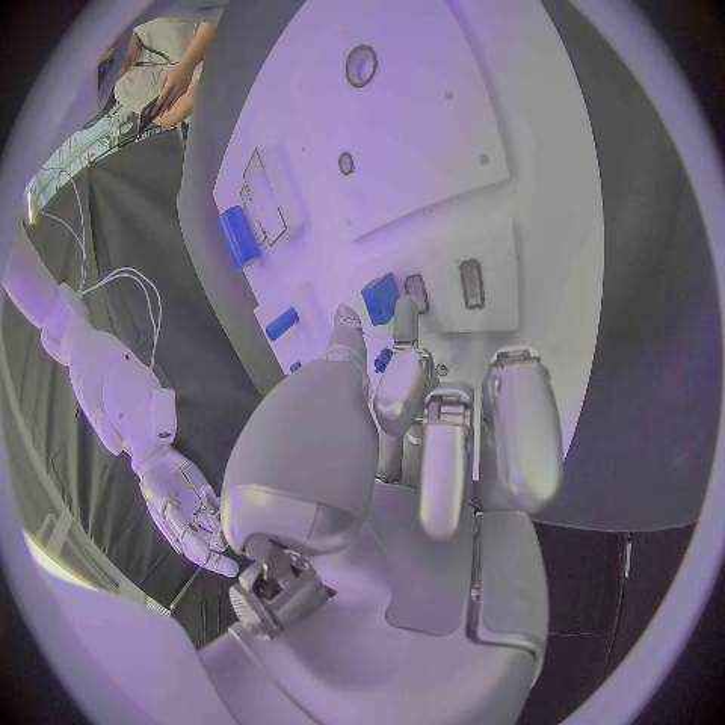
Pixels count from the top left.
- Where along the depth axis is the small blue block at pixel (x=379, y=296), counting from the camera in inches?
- 5 inches
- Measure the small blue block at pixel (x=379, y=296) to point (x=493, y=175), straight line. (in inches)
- 3 inches
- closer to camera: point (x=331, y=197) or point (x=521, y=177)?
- point (x=521, y=177)
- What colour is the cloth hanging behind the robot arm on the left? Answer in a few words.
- Dark grey or black.
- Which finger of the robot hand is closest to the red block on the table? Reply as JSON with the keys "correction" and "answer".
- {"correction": "There is no red block on the table; the block by the fingertips is blue.", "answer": "The thumb and the finger next to it are both close to the blue block."}
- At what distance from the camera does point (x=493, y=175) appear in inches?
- 3 inches
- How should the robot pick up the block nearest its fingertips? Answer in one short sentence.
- Pinch it gently by opposite sides between the thumb and a finger, then lift it straight up.
